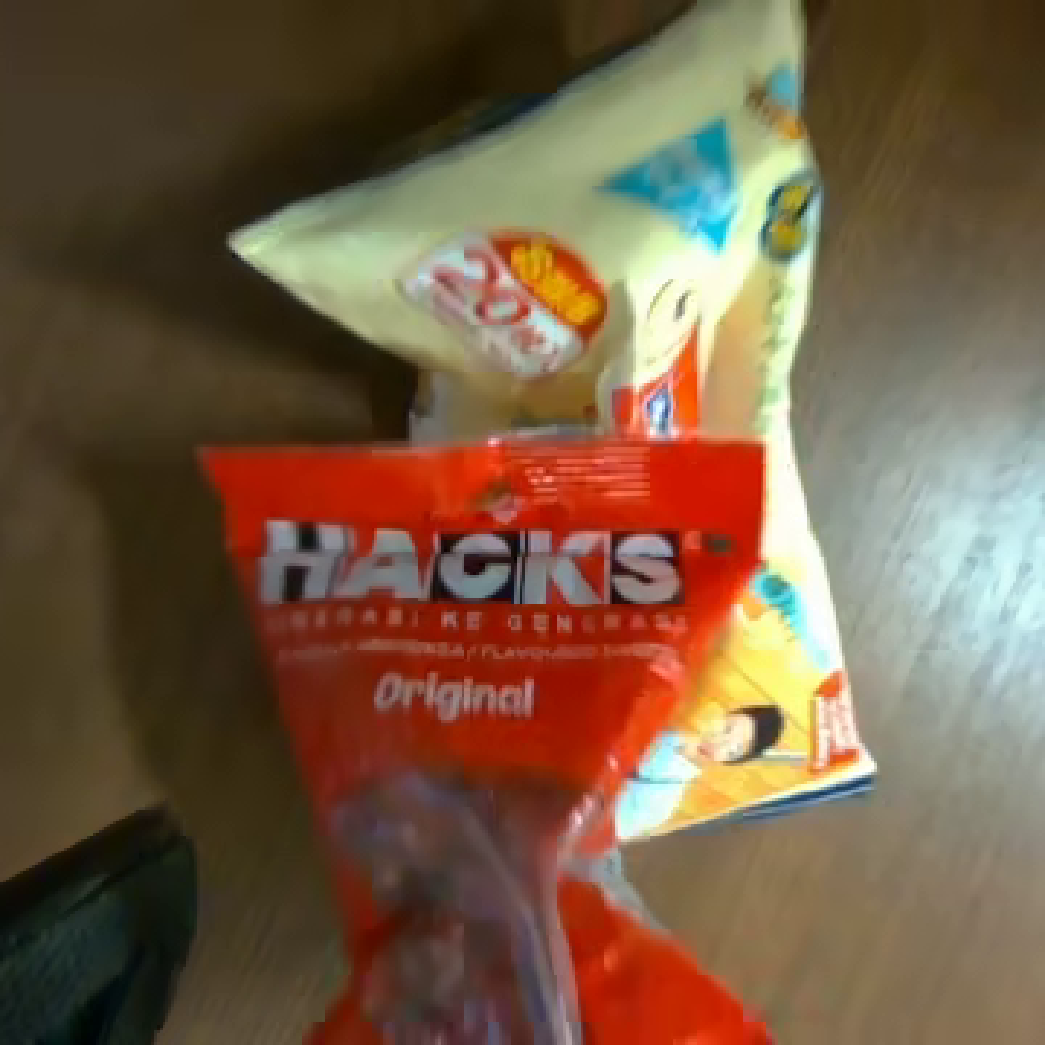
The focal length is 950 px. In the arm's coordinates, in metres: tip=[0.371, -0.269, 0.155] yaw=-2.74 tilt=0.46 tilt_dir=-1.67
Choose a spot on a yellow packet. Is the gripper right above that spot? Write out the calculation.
Yellow packet: pixel (590, 236)
Spot straight below the gripper: (535, 689)
Offset right in the image ≈ 0.010 m
Offset up in the image ≈ 0.088 m
Image right, in the arm's axes = (cos(yaw), sin(yaw)) = (cos(-2.74), sin(-2.74)) = (-0.920, -0.391)
Image up, in the arm's axes = (-sin(yaw), cos(yaw)) = (0.391, -0.920)
Move = offset right · image right + offset up · image up = 0.010 · (-0.920, -0.391) + 0.088 · (0.391, -0.920) = (0.025, -0.085) m
Target = tip + move = (0.371, -0.269) + (0.025, -0.085) = (0.396, -0.354) m
Distance to move = √(0.025² + (-0.085)²) = 0.089 m
Lined up (within 0.02 m)? 0.089 ≥ 0.02, so no
